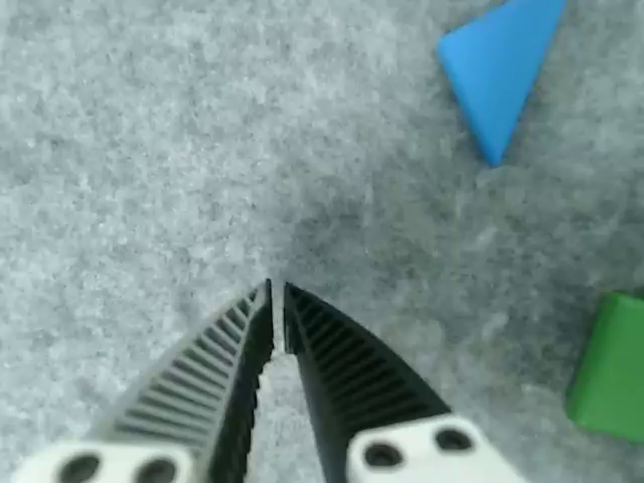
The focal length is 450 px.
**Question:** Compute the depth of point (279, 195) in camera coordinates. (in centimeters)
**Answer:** 12.8cm.

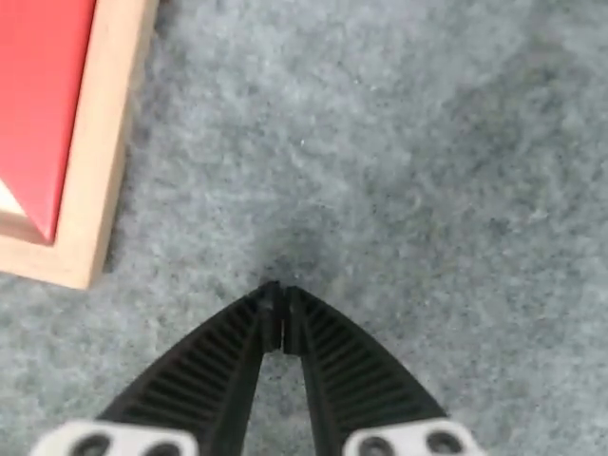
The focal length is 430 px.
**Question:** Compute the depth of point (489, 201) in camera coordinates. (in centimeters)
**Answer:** 11.4cm.

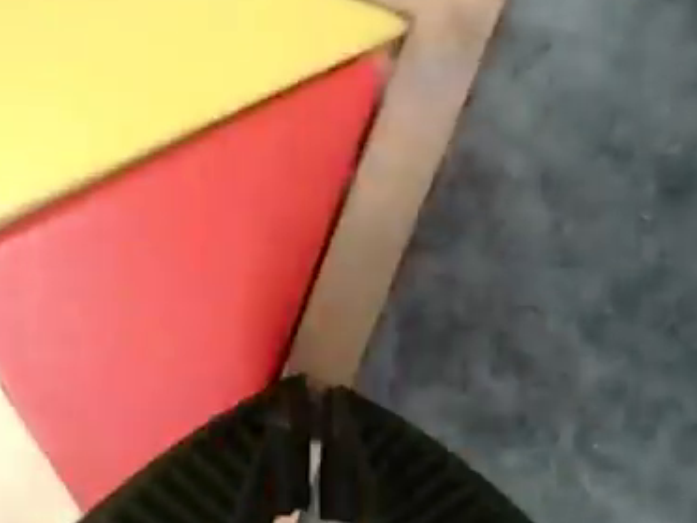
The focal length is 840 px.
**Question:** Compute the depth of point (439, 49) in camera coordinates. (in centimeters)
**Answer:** 10.8cm.

